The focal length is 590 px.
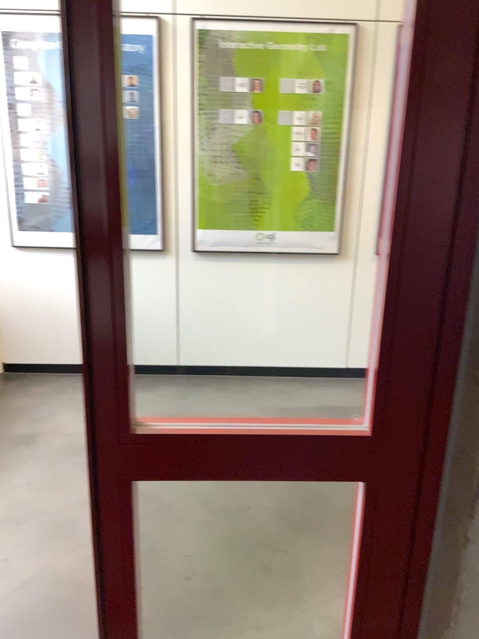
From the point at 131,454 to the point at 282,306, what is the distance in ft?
9.24

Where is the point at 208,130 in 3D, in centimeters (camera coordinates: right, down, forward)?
(-18, -108, 336)

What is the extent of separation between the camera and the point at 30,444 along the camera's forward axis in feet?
9.89

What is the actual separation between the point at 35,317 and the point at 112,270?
303 centimetres

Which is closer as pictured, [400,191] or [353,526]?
[400,191]

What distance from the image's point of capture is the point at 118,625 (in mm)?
1112

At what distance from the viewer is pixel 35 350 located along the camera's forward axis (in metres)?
3.79

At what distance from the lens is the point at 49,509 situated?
2.50m

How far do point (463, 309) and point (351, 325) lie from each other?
292cm

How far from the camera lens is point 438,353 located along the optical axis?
956 millimetres

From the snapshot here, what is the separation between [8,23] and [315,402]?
2.79 meters

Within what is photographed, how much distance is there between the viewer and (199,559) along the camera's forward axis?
225 centimetres

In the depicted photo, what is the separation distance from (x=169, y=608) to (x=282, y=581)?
1.37 feet

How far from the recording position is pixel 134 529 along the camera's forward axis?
2.30 m

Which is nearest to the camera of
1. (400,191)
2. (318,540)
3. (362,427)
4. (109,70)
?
(109,70)

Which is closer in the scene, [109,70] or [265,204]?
[109,70]

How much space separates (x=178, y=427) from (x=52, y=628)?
1.34 metres

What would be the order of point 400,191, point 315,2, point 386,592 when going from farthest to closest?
point 315,2
point 386,592
point 400,191

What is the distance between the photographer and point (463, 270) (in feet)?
2.96

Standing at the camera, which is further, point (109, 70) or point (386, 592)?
point (386, 592)

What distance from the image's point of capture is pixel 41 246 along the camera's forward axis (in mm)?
3578

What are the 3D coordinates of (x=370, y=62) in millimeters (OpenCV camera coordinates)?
(735, -1444, 3266)

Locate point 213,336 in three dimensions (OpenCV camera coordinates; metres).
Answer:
(-0.16, 0.11, 3.78)
